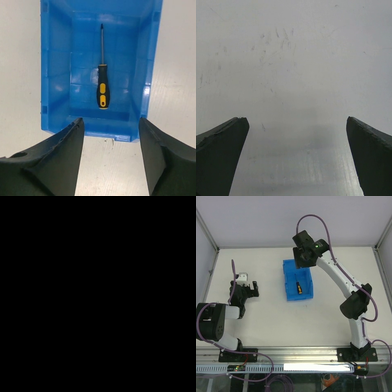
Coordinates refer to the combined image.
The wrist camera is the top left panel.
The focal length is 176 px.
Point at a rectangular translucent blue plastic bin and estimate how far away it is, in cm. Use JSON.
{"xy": [47, 73], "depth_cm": 23.9}
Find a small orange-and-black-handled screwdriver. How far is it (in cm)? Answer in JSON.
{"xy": [102, 84], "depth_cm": 32.8}
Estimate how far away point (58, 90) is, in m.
0.29
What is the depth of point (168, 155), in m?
0.07
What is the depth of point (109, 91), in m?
0.34
